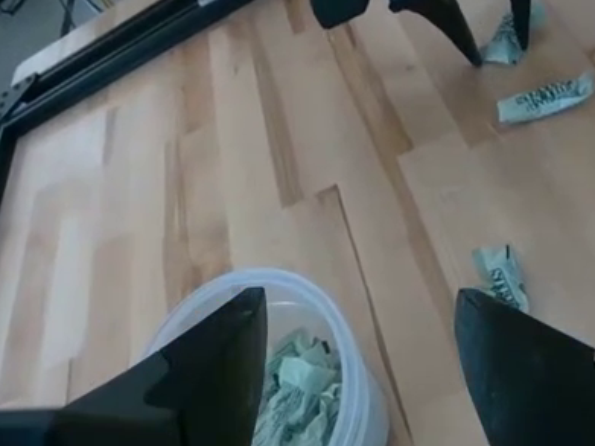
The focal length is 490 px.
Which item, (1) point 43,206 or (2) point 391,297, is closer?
(2) point 391,297

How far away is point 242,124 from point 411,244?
0.197 metres

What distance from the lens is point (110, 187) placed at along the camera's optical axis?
45.8 centimetres

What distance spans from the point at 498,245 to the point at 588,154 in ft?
0.237

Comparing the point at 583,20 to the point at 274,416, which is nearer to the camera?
the point at 274,416

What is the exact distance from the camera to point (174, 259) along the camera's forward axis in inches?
14.66

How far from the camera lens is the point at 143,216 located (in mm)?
414

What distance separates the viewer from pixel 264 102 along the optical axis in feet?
1.373

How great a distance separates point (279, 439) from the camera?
0.221 metres

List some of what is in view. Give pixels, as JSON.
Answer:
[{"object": "bin", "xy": [268, 379]}]

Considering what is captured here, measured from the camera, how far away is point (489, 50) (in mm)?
330

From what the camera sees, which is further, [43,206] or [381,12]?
[43,206]

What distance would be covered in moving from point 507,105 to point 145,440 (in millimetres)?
301

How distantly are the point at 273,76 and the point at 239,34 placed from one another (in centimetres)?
9.2

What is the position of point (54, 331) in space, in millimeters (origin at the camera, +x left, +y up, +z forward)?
(191, -85, 393)

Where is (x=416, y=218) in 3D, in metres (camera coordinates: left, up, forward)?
(-0.072, 0.003, 0.294)

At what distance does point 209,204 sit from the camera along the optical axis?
0.385 m

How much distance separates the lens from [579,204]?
253 millimetres
